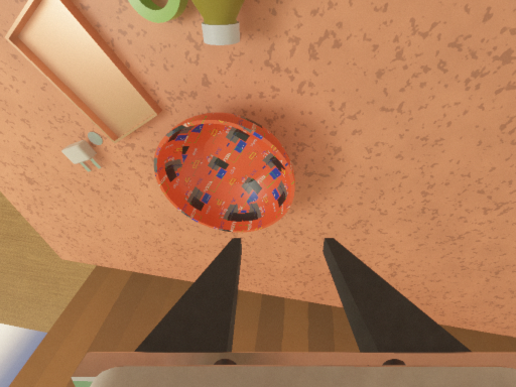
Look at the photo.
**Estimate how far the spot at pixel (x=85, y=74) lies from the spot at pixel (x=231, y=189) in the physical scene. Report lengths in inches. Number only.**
8.4

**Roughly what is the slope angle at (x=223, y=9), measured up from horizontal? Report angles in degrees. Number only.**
41

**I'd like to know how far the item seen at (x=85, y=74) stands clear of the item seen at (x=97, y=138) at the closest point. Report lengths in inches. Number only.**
0.9

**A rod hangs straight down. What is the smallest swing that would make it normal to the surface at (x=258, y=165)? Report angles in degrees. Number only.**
1

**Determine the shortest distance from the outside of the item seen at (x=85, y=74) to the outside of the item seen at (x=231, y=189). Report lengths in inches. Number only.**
1.3

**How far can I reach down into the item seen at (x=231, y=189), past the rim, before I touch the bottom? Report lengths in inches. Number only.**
2.2

